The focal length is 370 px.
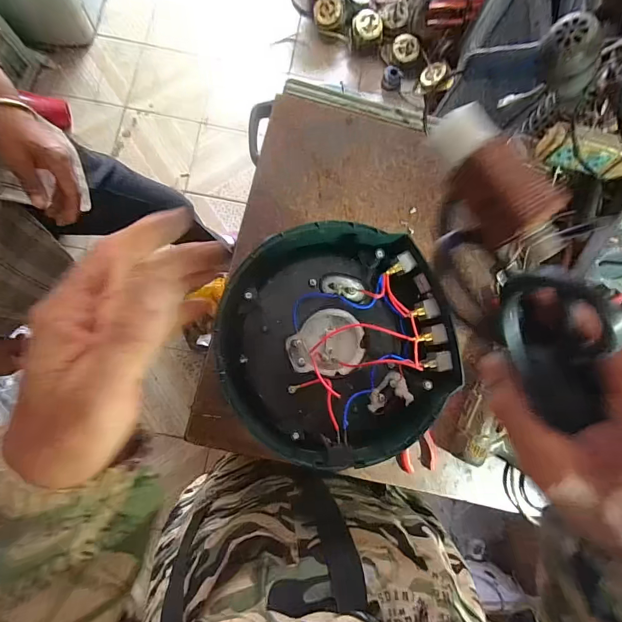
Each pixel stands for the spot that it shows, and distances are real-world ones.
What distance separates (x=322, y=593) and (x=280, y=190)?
52.4 cm

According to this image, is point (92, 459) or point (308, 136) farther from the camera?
point (308, 136)

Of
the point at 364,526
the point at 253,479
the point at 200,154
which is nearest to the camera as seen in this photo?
the point at 364,526

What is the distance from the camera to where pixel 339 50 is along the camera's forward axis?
59.59 inches

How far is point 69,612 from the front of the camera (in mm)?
185

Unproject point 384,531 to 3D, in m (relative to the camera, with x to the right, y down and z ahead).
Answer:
(0.084, 0.250, 0.421)

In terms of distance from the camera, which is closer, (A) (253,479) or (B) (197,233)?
(A) (253,479)

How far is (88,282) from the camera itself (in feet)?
0.594

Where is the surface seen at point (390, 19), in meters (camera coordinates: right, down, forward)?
(0.317, -1.166, 1.487)

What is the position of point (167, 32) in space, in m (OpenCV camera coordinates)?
(-0.575, -1.115, 1.489)

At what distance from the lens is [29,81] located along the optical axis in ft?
4.406

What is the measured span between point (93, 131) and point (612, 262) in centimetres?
156.0

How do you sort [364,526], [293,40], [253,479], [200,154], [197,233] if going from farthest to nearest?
[293,40]
[200,154]
[197,233]
[253,479]
[364,526]

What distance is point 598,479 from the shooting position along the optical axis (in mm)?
166

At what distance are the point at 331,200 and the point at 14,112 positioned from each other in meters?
0.420

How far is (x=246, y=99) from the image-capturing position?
144.0 centimetres

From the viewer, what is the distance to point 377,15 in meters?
1.483

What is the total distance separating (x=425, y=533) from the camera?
46.1 centimetres

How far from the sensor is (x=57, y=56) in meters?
1.360

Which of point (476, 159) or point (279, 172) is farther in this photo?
point (279, 172)

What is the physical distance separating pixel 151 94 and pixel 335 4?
80.3 cm

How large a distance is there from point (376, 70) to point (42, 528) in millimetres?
1796

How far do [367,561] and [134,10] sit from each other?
1.928m
